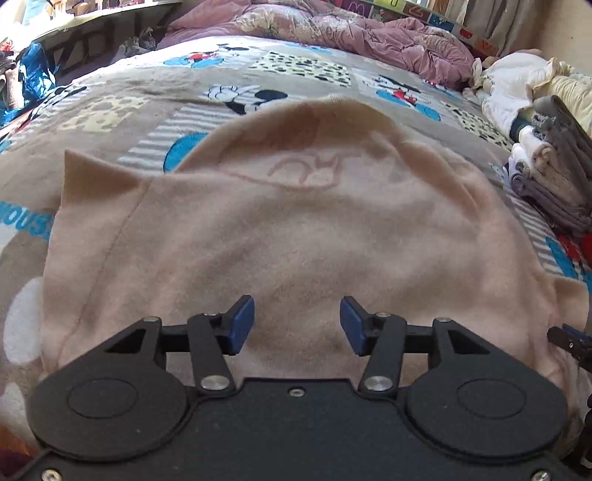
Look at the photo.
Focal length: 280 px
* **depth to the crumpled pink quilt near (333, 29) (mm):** 1014
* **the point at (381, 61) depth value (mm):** 1051
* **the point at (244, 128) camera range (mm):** 281
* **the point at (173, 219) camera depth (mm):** 212
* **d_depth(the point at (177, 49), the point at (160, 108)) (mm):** 342
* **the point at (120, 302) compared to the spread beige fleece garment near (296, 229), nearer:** point at (120, 302)
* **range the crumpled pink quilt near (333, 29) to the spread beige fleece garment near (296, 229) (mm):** 1265
